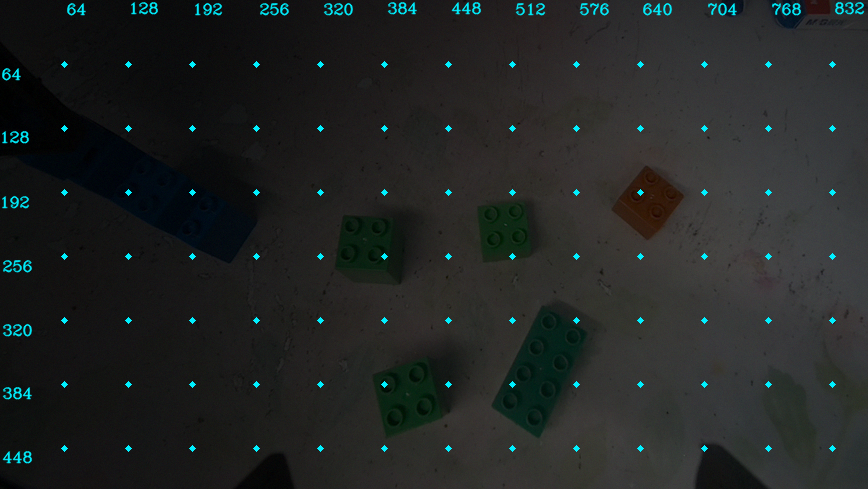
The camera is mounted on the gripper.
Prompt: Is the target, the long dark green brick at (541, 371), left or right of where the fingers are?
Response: Right

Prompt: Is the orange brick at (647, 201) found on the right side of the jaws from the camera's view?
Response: Yes

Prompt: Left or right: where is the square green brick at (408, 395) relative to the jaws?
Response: Left

